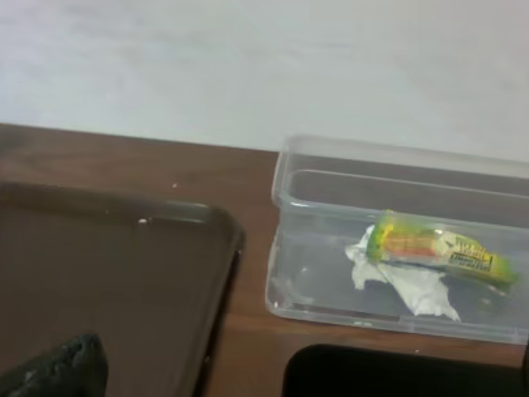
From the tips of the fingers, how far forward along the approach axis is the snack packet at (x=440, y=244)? around 23.9 cm
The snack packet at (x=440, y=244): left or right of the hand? right
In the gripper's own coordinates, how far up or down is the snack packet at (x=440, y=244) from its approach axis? down 10.0 cm
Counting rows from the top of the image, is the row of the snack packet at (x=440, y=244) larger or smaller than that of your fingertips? smaller
